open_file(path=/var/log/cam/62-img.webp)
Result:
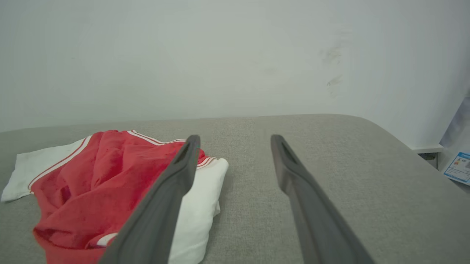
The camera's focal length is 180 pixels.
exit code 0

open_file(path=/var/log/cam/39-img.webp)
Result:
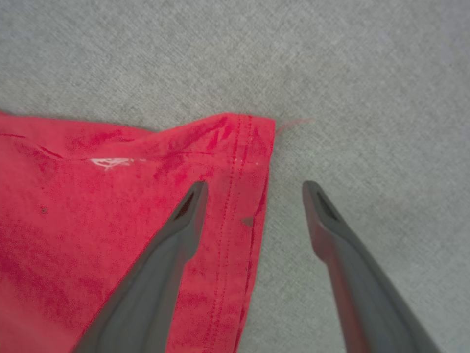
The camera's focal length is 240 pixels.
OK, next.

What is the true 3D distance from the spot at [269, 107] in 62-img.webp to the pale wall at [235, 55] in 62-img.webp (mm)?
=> About 208 millimetres
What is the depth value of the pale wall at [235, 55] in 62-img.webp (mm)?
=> About 545 millimetres
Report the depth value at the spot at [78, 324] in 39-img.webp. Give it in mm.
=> About 149 millimetres
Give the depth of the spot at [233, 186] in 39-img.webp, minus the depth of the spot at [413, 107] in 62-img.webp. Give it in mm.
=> -480 millimetres
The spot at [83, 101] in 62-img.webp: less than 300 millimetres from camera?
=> Nope
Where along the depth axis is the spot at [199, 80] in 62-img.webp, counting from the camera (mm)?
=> About 583 millimetres
